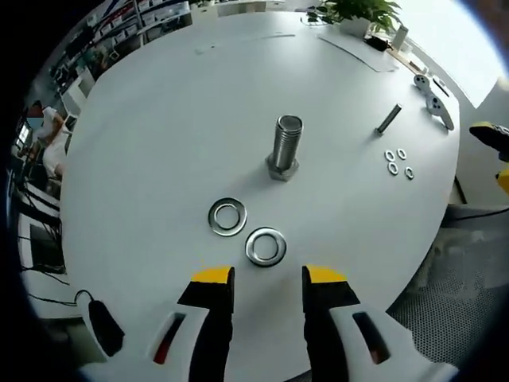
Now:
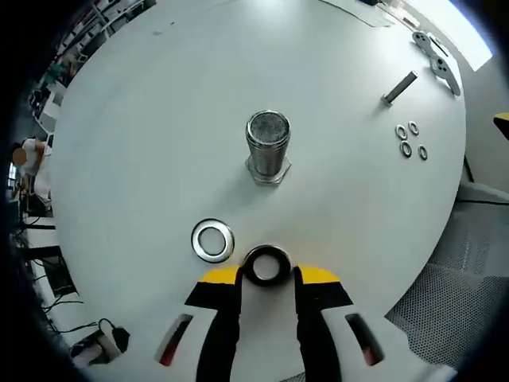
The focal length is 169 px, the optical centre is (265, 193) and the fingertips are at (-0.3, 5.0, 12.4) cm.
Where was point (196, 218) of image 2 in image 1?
[216, 196]
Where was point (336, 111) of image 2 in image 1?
[336, 135]
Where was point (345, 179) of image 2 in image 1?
[340, 185]
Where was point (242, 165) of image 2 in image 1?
[262, 161]
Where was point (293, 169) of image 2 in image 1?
[300, 171]
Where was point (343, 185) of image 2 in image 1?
[338, 189]
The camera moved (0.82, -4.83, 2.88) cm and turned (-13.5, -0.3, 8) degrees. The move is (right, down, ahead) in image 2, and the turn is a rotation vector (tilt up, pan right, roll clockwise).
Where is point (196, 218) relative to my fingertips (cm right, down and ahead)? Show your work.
Same point in image 1: (216, 196)
Lens distortion: small
With the camera's turn undone = (216, 196) rotated by (13.5, 0.3, -8) degrees = (214, 163)
Parallax in y = 163 - 218 = -55 px
Pixels from centre = 163 - 193 = -30 px
Depth = (focal length * move down - pixels from centre * move ahead) / parallax = (169 * (-4.83) - (-30) * 2.88) / (-55) = (-816.27 - (-86.4)) / (-55) = -729.87 / (-55) = 13.3 cm
Right of the camera: about -5.9 cm
Down from the camera: about 2.1 cm
Offset = (right, down, depth) - fingertips = (-5.9, 2.1, 13.3) - (-0.3, 5.0, 12.4) = (-5.6, -2.9, 0.9) cm
Would the fingertips close on that exact spot? no
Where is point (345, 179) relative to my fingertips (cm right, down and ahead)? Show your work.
Same point in image 1: (340, 185)
Lens distortion: small
With the camera's turn undone = (340, 185) rotated by (13.5, 0.3, -8) degrees = (340, 133)
Parallax in y = 133 - 179 = -46 px
Pixels from centre = 133 - 193 = -60 px
Depth = (focal length * move down - pixels from centre * move ahead) / parallax = (169 * (-4.83) - (-60) * 2.88) / (-46) = (-816.27 - (-172.8)) / (-46) = -643.47 / (-46) = 14.0 cm
Right of the camera: about 7.2 cm
Down from the camera: about -1.3 cm
Offset = (right, down, depth) - fingertips = (7.2, -1.3, 14.0) - (-0.3, 5.0, 12.4) = (7.5, -6.3, 1.6) cm
Would the fingertips close on that exact spot? no
